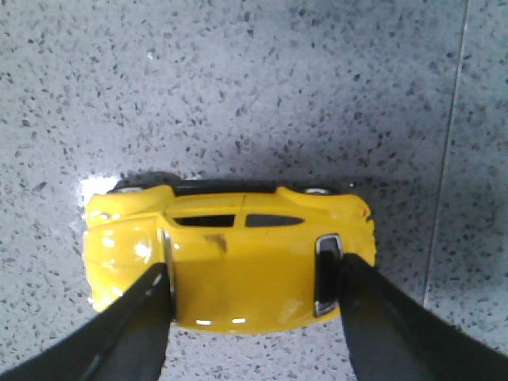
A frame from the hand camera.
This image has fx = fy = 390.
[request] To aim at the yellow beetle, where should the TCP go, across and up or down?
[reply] left: 0.00 m, up: 0.01 m
